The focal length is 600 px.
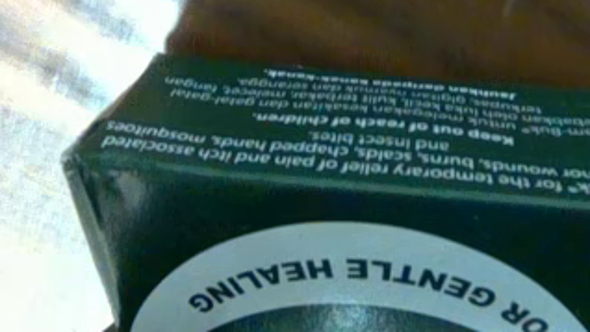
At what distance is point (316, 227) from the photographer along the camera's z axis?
6.0 cm

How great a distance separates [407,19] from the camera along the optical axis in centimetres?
7.2

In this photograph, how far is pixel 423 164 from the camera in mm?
59

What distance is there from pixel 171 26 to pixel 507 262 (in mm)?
50

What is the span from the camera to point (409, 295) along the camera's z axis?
2.45 inches

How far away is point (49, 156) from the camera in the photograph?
0.10 m

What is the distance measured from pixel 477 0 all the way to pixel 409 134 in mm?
20

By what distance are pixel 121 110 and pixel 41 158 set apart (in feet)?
0.11

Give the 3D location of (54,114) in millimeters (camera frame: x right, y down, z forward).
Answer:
(-34, -8, 90)

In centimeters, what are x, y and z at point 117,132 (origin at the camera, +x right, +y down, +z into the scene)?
(-1.8, -0.4, 6.5)

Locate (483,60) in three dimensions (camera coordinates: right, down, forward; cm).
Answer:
(2.4, -1.3, 7.3)

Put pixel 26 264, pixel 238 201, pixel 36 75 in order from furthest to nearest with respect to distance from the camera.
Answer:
pixel 26 264
pixel 36 75
pixel 238 201

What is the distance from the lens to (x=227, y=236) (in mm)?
62

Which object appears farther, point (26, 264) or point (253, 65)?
point (26, 264)

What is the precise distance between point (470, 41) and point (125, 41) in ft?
0.15

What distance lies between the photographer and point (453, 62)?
0.07 meters

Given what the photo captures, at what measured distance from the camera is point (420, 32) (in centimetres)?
7.2

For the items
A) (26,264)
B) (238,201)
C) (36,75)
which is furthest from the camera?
(26,264)

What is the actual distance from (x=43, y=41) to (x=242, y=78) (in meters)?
0.03

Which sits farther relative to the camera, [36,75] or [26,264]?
[26,264]

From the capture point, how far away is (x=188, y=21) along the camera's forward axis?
7.7 centimetres
